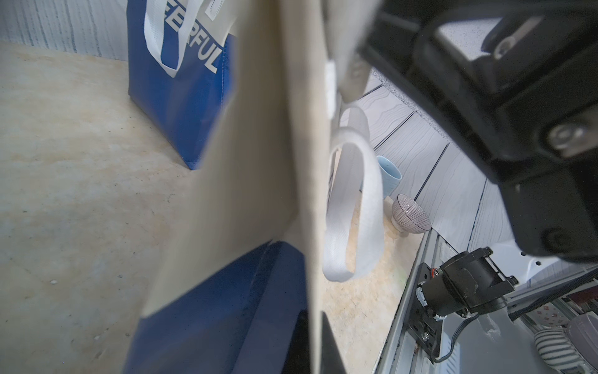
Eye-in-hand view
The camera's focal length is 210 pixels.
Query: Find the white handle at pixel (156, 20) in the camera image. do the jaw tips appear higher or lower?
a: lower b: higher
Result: a
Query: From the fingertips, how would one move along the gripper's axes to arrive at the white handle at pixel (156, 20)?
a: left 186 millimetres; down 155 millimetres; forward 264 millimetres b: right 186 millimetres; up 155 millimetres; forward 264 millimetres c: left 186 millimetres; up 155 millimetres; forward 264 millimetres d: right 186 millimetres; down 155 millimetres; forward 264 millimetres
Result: c
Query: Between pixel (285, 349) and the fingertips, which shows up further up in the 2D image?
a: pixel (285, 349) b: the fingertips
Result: b
